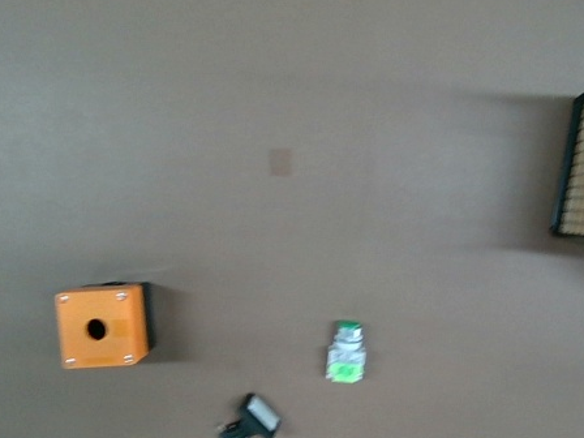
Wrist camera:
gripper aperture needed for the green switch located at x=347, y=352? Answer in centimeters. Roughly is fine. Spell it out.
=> four centimetres
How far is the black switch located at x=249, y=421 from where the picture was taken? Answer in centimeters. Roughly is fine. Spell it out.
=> fifty-five centimetres
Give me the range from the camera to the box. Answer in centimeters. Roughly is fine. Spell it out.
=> fifty centimetres
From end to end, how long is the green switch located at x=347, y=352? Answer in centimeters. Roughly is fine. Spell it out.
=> seven centimetres
